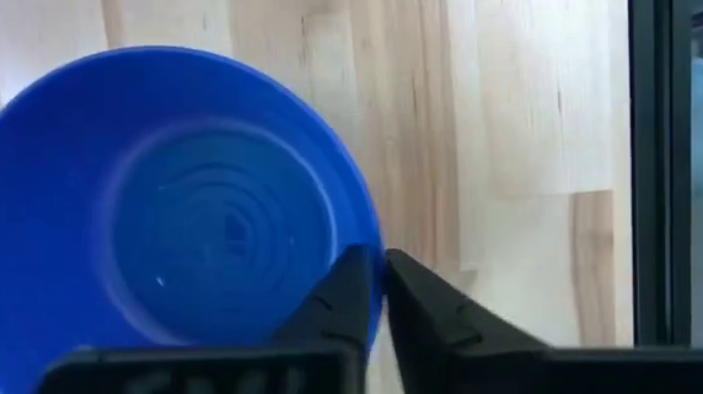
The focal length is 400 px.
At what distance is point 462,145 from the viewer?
5.98 inches

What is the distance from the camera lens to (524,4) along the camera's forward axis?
14.9 cm

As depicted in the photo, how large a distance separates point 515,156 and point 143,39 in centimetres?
14.8

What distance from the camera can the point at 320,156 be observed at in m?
0.13

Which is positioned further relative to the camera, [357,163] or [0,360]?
[357,163]

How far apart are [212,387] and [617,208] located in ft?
0.54

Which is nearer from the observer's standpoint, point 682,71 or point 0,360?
point 0,360

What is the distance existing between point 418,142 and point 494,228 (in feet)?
0.15

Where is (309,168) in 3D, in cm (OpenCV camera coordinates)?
(-1.4, -1.0, 13.5)

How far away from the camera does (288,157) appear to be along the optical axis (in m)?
0.14

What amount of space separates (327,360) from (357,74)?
130mm

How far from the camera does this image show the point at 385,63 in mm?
150

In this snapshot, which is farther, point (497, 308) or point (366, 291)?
point (497, 308)

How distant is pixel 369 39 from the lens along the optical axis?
0.490 feet

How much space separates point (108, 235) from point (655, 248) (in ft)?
0.65

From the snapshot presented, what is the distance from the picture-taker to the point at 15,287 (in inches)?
4.22

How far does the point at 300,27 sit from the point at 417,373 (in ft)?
0.41

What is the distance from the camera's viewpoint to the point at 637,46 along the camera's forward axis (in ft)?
0.48

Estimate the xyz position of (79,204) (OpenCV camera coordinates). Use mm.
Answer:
(-86, 2, 122)

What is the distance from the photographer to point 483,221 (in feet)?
0.51

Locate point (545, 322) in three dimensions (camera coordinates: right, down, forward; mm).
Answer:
(76, 49, 156)
